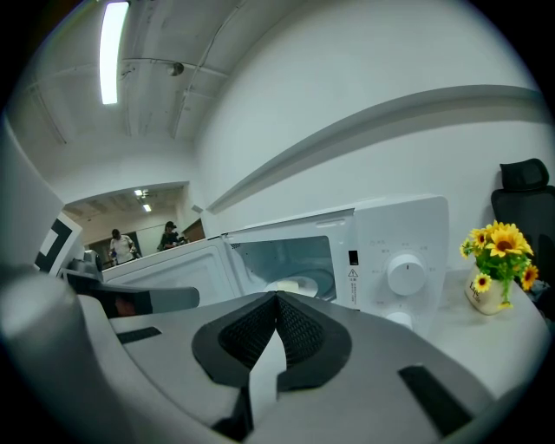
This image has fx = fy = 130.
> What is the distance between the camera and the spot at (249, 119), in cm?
107.5 cm
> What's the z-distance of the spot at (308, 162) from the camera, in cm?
96.4 cm
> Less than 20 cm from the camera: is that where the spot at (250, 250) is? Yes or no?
No
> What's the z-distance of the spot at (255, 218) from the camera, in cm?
155.9 cm
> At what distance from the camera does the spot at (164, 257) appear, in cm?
24.6 cm
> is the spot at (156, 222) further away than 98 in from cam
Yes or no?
Yes
